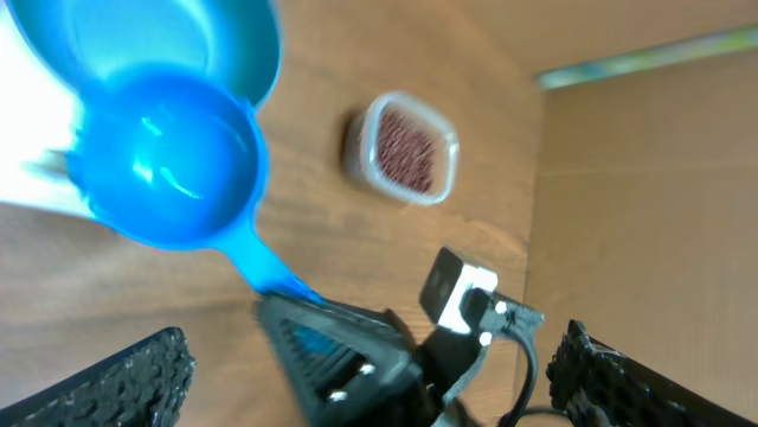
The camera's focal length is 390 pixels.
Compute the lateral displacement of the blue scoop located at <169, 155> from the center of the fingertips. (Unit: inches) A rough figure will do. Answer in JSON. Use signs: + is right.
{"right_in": -4}
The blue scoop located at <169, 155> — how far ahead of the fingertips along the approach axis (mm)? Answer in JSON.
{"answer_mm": 127}
